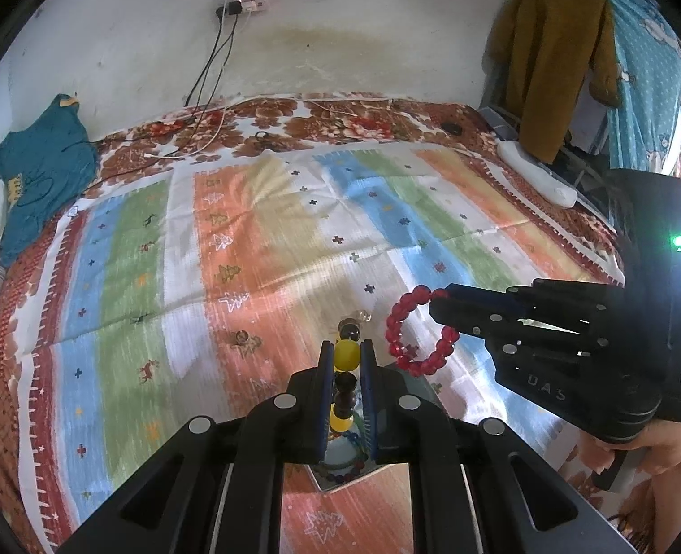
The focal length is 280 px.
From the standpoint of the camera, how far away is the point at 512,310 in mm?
137

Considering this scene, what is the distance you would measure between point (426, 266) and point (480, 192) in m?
0.42

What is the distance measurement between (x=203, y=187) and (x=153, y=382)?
418 millimetres

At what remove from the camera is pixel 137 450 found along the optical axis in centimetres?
19.8

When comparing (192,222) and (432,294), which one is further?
(192,222)

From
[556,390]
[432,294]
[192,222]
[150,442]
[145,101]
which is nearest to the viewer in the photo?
[556,390]

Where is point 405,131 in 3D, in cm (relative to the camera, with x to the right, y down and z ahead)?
(23.0, -52.3, 87.1)

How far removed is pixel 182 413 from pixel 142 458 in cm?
8.0

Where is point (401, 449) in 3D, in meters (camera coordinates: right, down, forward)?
(0.016, 0.045, 0.061)

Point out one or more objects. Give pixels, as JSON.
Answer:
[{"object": "yellow-and-brown bead bracelet", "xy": [345, 354]}, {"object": "teal shirt", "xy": [41, 170]}]

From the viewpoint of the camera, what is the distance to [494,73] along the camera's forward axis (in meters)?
0.94

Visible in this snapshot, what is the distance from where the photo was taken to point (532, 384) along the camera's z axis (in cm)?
8.5

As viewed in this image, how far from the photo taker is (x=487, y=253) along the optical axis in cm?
50.7

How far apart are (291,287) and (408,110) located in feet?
3.15

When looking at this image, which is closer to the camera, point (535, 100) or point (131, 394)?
point (131, 394)

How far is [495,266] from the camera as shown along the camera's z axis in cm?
48.4

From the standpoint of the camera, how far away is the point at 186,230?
1.424 ft

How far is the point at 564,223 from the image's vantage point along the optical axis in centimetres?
67.9
